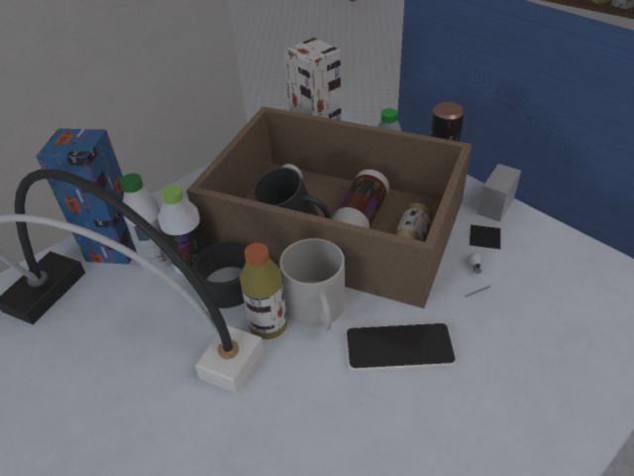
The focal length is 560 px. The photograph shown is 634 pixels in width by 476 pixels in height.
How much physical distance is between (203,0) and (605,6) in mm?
1739

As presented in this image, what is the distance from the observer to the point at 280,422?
69.6cm

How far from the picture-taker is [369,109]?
7.778ft

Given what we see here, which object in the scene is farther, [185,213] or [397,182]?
[397,182]

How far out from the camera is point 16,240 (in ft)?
4.202

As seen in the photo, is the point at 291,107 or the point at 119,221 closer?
the point at 119,221

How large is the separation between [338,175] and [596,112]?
1.700 ft

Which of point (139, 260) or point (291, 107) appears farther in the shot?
point (291, 107)

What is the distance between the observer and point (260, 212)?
2.682ft

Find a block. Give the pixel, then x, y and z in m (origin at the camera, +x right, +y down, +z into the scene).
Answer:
(498, 192), at (0.295, -0.073, 0.907)

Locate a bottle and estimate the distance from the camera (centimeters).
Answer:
(263, 293), 72.1 centimeters

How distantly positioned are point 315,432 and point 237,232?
332 millimetres

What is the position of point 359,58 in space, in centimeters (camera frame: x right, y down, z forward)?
(20.5, -87.6, 272.2)

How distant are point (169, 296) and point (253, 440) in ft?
0.916

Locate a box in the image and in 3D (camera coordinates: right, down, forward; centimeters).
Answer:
(79, 204), at (-35.2, -4.9, 82.9)

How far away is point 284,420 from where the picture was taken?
697mm

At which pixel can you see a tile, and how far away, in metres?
(484, 236), 0.916 metres

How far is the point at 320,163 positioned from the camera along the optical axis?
1.040 meters

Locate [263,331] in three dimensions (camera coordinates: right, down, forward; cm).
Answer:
(-7.5, 13.0, 77.7)

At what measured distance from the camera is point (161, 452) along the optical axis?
0.675 meters

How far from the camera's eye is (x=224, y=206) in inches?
33.09
